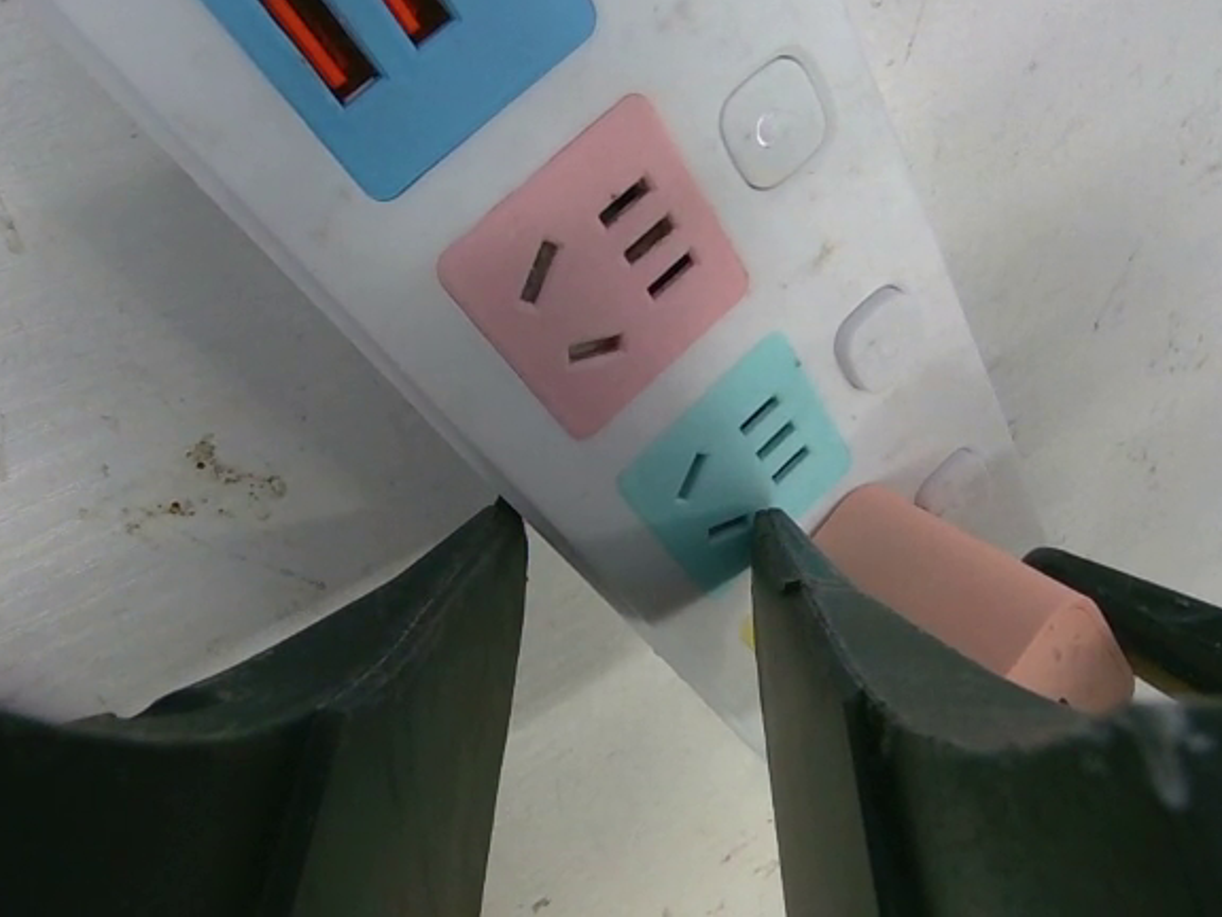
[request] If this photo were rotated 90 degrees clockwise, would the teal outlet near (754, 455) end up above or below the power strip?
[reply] below
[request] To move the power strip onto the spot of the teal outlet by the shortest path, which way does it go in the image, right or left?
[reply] right
